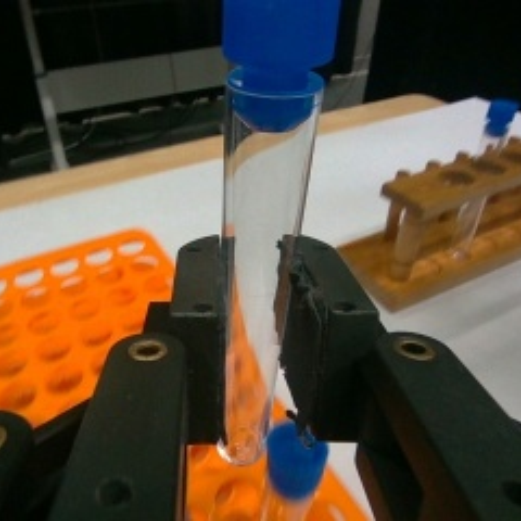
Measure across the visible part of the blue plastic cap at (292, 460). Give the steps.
True span ≈ 1.2 cm
Opposite edges: (268, 460), (324, 460)
Span in the image = 324 - 268 = 56 px
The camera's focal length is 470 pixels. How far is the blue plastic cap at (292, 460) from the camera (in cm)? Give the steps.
Distance from the camera = focal length · true span / span in the image = 470 · 1.2 / 56 = 10.1 cm
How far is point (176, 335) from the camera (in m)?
0.077
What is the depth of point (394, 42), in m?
1.438
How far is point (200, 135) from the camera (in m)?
2.143
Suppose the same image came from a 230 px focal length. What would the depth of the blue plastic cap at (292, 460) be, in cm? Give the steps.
Distance from the camera = focal length · true span / span in the image = 230 · 1.2 / 56 = 4.9 cm
